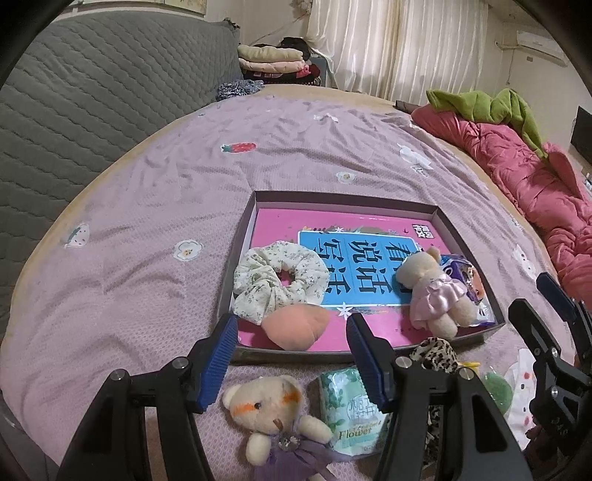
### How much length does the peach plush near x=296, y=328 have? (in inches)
2.0 inches

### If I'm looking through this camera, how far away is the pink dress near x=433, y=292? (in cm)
18.4 centimeters

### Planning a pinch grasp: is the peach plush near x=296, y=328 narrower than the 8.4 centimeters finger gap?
yes

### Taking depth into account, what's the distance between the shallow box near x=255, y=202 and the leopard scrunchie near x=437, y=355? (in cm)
28.8 centimeters

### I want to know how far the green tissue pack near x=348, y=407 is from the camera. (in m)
0.139 meters

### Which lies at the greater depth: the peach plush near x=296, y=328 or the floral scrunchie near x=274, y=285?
the floral scrunchie

